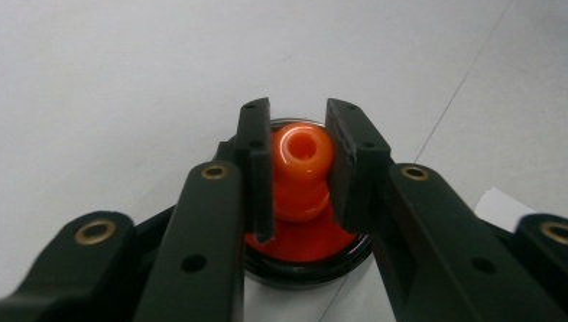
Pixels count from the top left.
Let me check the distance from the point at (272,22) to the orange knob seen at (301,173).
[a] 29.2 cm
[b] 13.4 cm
[b]
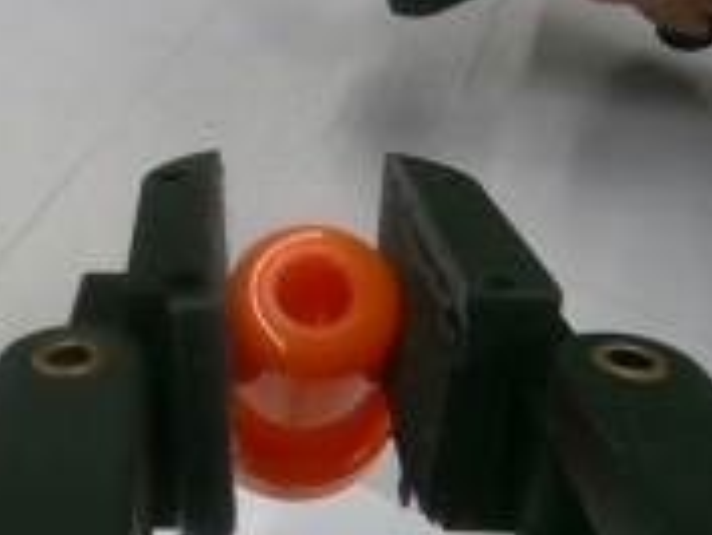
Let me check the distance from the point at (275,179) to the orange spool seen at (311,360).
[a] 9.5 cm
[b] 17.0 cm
[b]
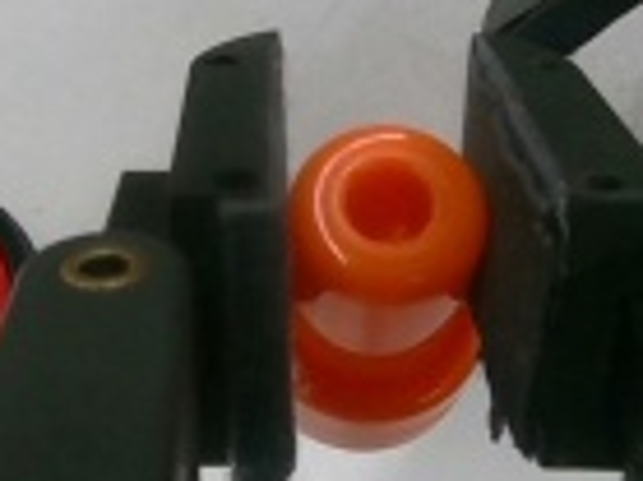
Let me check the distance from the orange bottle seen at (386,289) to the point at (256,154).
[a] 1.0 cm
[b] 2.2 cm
[b]
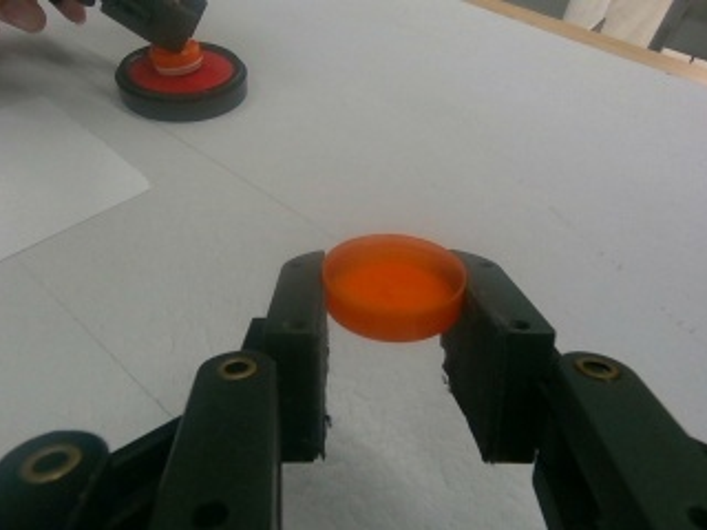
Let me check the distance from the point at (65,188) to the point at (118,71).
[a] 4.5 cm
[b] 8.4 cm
[b]
